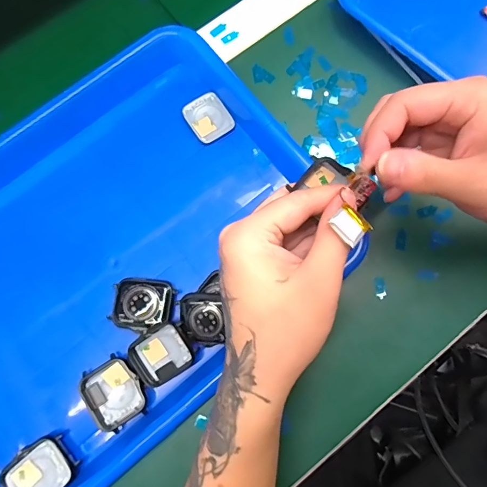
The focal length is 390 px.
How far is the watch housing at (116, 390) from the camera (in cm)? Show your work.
Opposite edges: (84, 374), (119, 431)
Real size ≈ 4.8 cm
Size in pixels = √((119 - 84)² + (431 - 374)²) = 67 px
Distance from the camera = focal length · real size / size in pixels = 390 · 4.8 / 67 = 27.9 cm
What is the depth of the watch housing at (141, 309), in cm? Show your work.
Opposite edges: (113, 305), (173, 305)
Real size ≈ 4.5 cm
Size in pixels = 173 - 113 = 60 px
Distance from the camera = focal length · real size / size in pixels = 390 · 4.5 / 60 = 29.2 cm
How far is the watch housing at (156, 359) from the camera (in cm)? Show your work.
Opposite edges: (134, 370), (185, 338)
Real size ≈ 4.4 cm
Size in pixels = √((185 - 134)² + (370 - 338)²) = 60 px
Distance from the camera = focal length · real size / size in pixels = 390 · 4.4 / 60 = 28.6 cm
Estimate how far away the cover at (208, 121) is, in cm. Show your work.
Opposite edges: (195, 99), (221, 137)
Real size ≈ 3.9 cm
Size in pixels = √((221 - 195)² + (137 - 99)²) = 46 px
Distance from the camera = focal length · real size / size in pixels = 390 · 3.9 / 46 = 33.1 cm
